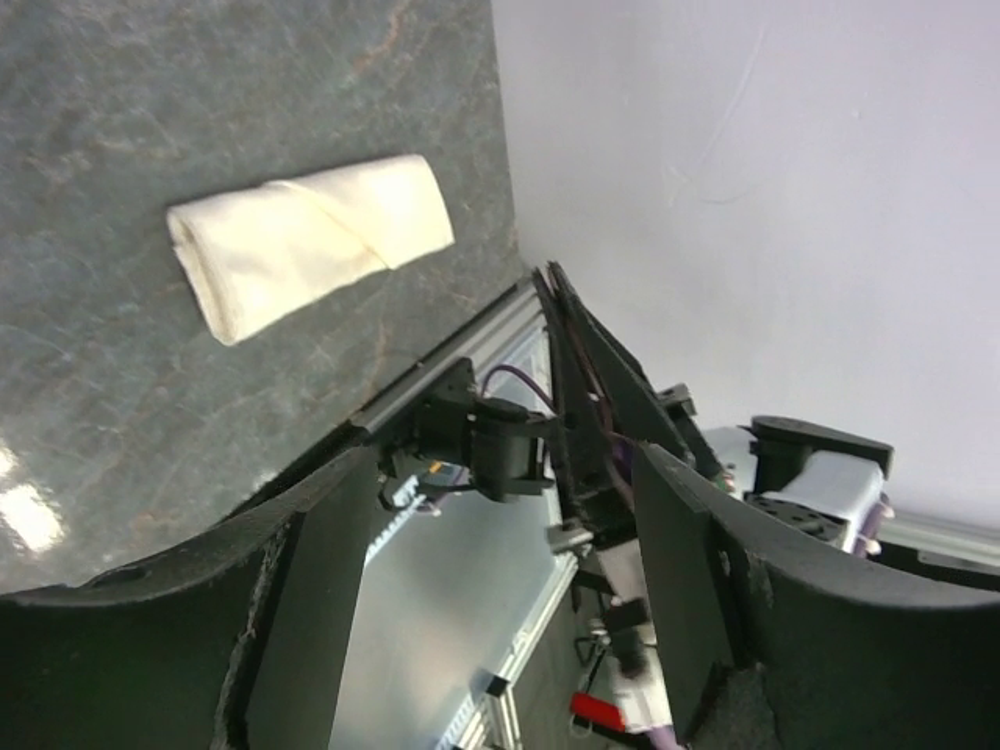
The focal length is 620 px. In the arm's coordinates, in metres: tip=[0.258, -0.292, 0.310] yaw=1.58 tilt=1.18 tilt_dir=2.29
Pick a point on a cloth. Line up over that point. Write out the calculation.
Cloth: at (261, 250)
Spot straight below the gripper: left of the picture
Offset right in the picture ≈ 0.165 m
Offset up in the picture ≈ 0.041 m
Picture right, in the arm's axes = (cos(yaw), sin(yaw)) = (cos(1.58), sin(1.58)) = (-0.009, 1.000)
Picture up, in the arm's axes = (-sin(yaw), cos(yaw)) = (-1.000, -0.009)
Move = offset right * picture right + offset up * picture up = 0.165 * (-0.009, 1.000) + 0.041 * (-1.000, -0.009) = (-0.042, 0.165) m
New position = tip + move = (0.258, -0.292) + (-0.042, 0.165) = (0.216, -0.127) m
Distance to move = sqrt((-0.042)^2 + 0.165^2) = 0.170 m
Lined up before moving (within 0.02 m)? 0.170 >= 0.02, so no
